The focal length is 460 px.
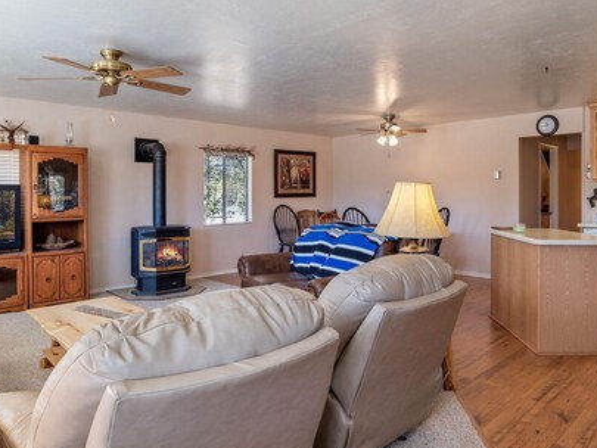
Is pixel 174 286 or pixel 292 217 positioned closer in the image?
pixel 174 286

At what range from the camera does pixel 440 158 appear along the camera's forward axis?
685cm

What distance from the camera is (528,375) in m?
3.08

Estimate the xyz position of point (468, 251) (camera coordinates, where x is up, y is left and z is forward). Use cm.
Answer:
(-39, -251, 661)

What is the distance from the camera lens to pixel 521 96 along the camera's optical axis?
4.71 meters

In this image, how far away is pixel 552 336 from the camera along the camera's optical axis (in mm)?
3439

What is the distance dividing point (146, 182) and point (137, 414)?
18.4 feet

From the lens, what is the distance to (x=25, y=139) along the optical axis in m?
5.32

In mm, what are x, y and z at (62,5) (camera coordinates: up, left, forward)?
(1223, 1303, 2586)

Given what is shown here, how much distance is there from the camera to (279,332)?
133 centimetres

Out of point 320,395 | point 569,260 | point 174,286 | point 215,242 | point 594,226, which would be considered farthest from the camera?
point 215,242

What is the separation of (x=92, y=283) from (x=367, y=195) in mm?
4476

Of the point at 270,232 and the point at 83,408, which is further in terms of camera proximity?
the point at 270,232

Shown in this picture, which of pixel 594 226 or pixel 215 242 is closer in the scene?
pixel 594 226

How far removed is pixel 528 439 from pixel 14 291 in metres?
4.95

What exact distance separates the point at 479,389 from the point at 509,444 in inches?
24.4

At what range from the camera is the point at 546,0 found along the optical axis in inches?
90.7

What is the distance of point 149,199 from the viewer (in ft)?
20.9

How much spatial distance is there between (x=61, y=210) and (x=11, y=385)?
2517 millimetres

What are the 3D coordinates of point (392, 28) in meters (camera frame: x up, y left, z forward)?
(1.24, -0.60, 2.79)

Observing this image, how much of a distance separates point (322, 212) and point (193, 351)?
7.06 m

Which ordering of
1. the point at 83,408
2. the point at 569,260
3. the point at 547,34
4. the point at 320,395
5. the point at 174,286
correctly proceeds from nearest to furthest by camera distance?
the point at 83,408 → the point at 320,395 → the point at 547,34 → the point at 569,260 → the point at 174,286

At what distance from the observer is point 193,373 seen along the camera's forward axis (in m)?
1.13
